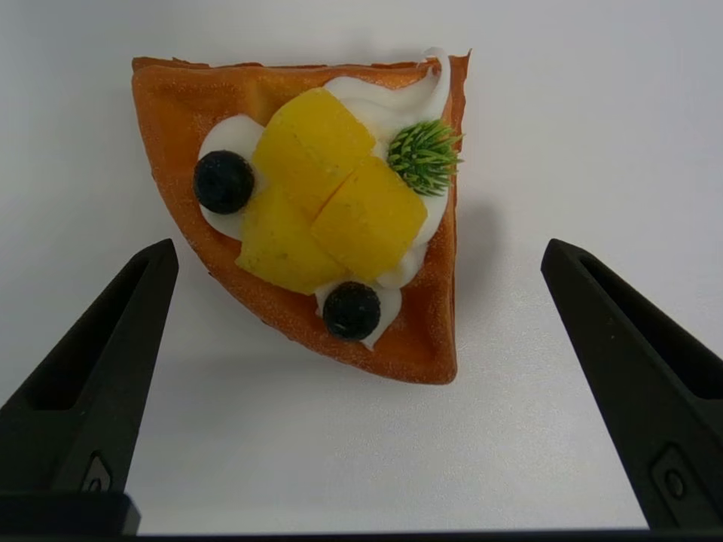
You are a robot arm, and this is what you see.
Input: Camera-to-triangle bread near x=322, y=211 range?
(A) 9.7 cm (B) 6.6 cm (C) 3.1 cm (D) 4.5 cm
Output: (A)
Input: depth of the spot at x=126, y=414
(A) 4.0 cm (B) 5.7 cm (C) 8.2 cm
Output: (C)
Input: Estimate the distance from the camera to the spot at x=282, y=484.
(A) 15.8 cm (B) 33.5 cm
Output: (A)
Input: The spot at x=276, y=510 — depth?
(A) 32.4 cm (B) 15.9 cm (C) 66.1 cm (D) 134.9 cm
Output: (B)
